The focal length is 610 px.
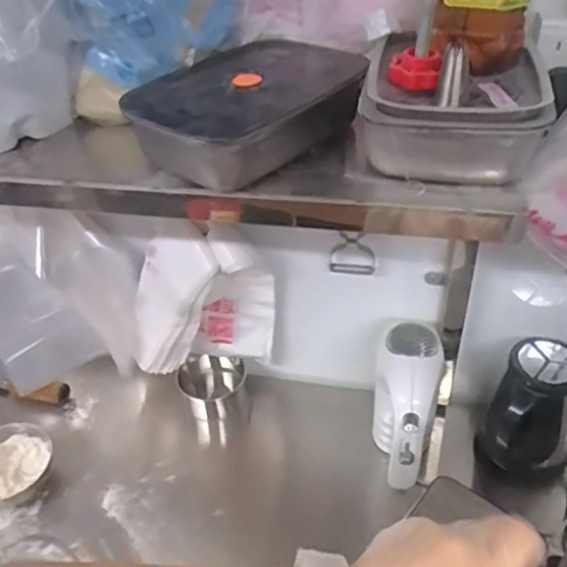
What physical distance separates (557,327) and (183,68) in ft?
1.896

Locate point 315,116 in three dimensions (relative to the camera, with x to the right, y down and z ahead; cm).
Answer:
(2.5, -12.8, 46.5)

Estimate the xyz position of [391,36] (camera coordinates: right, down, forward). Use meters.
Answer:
(0.091, -0.208, 0.512)

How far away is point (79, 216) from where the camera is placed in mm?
733

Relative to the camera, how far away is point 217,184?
44.5 cm

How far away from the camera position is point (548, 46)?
0.524 meters

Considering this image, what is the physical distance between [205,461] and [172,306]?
26.8cm

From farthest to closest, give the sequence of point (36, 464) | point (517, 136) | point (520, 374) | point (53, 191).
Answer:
1. point (36, 464)
2. point (520, 374)
3. point (53, 191)
4. point (517, 136)

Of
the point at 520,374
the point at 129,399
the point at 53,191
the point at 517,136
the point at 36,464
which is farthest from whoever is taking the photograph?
the point at 129,399

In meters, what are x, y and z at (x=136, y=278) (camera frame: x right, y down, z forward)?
(-0.198, -0.006, 0.814)

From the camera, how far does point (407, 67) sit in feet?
1.466

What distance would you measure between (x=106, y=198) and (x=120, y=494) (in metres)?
0.461

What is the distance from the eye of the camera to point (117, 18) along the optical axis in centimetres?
46.2

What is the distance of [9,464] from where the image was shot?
79.5cm

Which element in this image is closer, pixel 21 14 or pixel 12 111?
pixel 21 14

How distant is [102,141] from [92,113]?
26 mm

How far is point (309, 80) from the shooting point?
0.487 m

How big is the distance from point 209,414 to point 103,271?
0.814 ft

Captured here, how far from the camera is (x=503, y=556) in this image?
1.133 feet

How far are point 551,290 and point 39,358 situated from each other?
2.238 ft

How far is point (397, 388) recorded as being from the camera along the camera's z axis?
2.234 feet

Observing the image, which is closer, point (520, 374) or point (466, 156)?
point (466, 156)

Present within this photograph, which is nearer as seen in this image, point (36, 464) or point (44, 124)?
point (44, 124)
